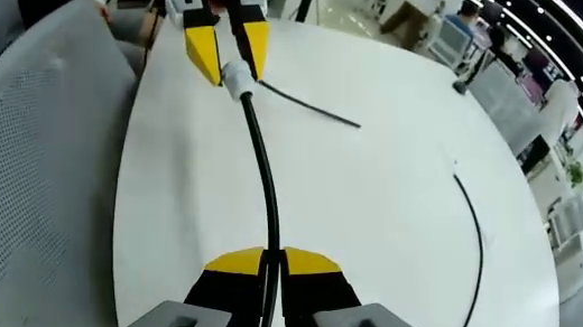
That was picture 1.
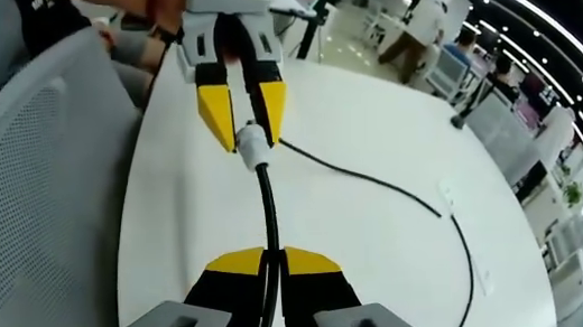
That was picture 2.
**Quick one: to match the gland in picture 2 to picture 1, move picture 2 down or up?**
up

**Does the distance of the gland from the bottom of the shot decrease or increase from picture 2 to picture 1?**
increase

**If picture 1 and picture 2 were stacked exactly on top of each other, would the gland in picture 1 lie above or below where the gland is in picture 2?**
above

